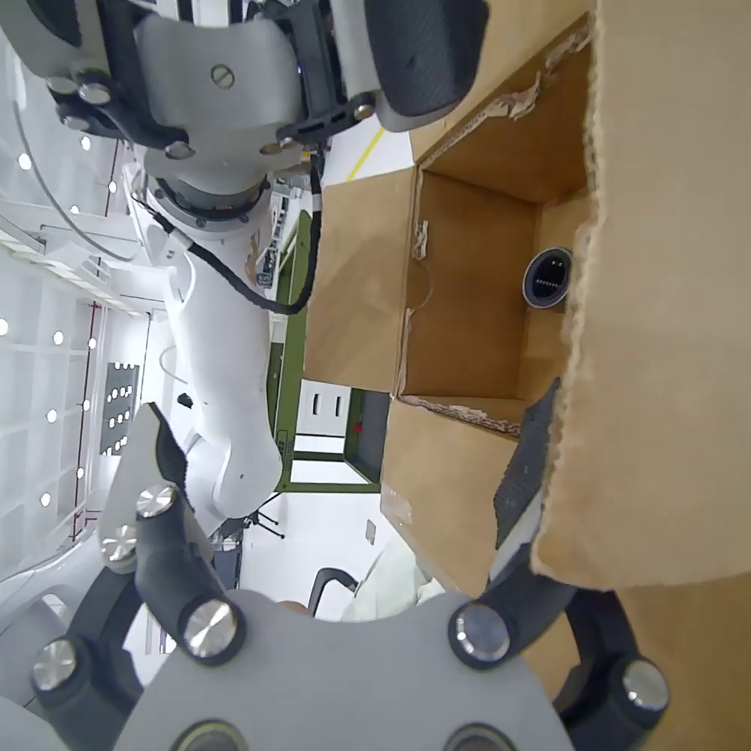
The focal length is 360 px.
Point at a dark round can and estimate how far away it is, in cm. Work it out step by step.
Pixel: (549, 278)
Endpoints: (541, 308), (551, 248)
Size in pixels = √((551 − 541)² + (308 − 248)²) = 61 px
True size ≈ 5.0 cm
Depth = focal length × true size / size in pixels = 360 × 5.0 / 61 = 29.5 cm
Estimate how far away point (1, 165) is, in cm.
400.2
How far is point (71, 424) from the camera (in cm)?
574.1
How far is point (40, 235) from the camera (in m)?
4.514
